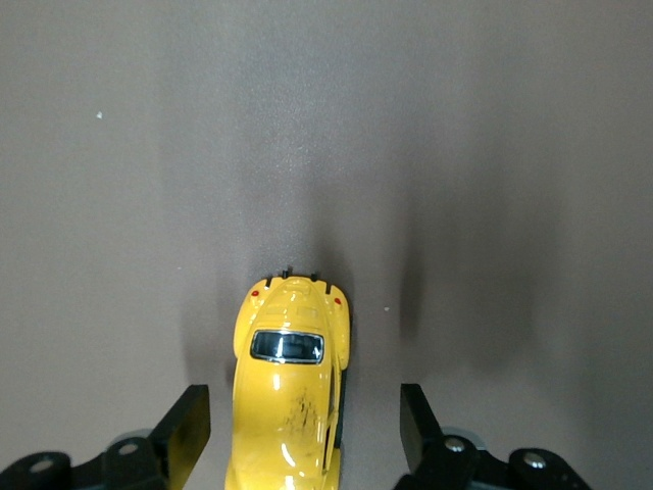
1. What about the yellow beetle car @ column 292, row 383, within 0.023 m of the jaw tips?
No.
